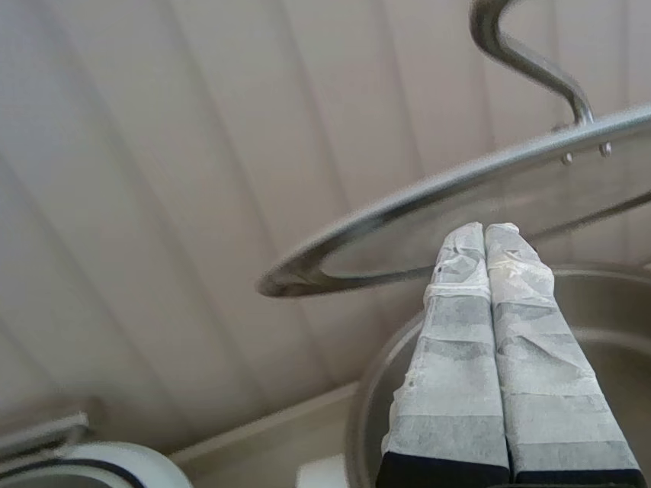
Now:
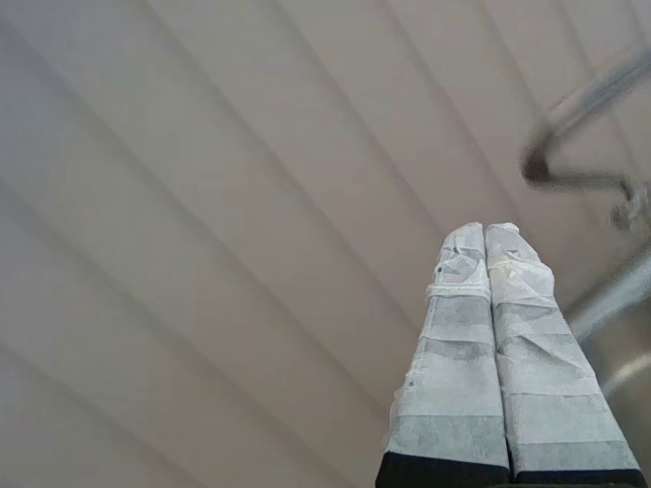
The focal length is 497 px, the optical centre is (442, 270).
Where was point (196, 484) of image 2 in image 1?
[70, 262]
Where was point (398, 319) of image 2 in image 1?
[333, 193]
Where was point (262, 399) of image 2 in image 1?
[167, 209]
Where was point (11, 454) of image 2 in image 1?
out of view
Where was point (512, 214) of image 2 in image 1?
[487, 143]
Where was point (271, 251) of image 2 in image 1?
[229, 63]
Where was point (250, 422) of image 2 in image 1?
[147, 225]
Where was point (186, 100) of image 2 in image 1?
out of view
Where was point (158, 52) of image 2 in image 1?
out of view
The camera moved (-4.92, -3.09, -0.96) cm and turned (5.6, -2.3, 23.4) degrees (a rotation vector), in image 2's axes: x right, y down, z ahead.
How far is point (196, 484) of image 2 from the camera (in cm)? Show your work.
Same point in image 1: (70, 262)
Lens distortion: small
With the camera's turn undone = (70, 262) rotated by (-5.6, 2.3, -23.4) degrees = (130, 452)
Shift in x = 130 − 196 = -66 px
Pixels from centre = 130 − 442 = -312 px
Depth = (focal length × move right − pixels from centre × move ahead) ÷ shift = (497 × (-4.92) − (-312) × (-0.96)) ÷ (-66) = (-2445.24 − 299.52) ÷ (-66) = -2744.76 ÷ (-66) = 41.6 cm
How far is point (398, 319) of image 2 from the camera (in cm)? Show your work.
Same point in image 1: (333, 193)
Lens distortion: small
With the camera's turn undone = (333, 193) rotated by (-5.6, 2.3, -23.4) degrees = (342, 286)
Shift in x = 342 − 398 = -56 px
Pixels from centre = 342 − 442 = -100 px
Depth = (focal length × move right − pixels from centre × move ahead) ÷ shift = (497 × (-4.92) − (-100) × (-0.96)) ÷ (-56) = (-2445.24 − 96) ÷ (-56) = -2541.24 ÷ (-56) = 45.4 cm
